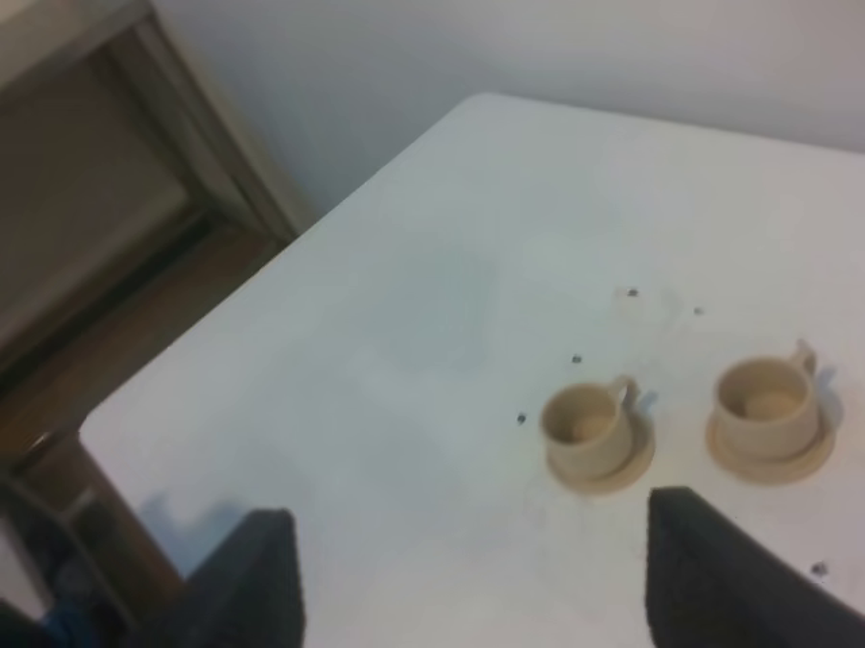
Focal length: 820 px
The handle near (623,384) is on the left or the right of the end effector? right
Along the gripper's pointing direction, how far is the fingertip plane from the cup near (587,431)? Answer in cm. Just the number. 38.1
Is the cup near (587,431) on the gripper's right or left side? right
